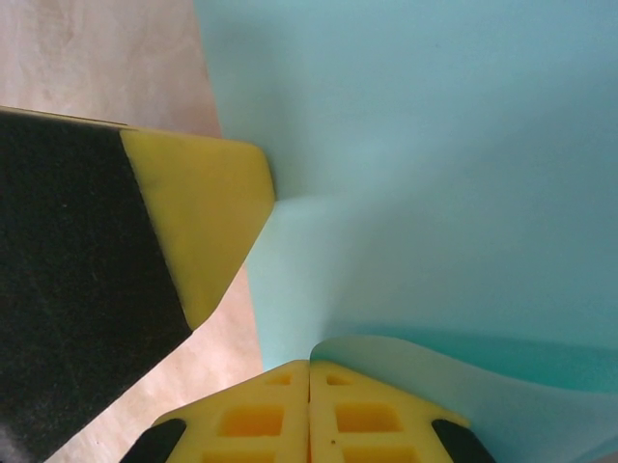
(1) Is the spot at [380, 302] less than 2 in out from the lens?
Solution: No
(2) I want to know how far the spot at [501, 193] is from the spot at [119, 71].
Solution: Roughly 4.9 in.
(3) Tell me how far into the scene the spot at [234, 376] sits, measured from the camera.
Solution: Somewhere near 4.7 in.
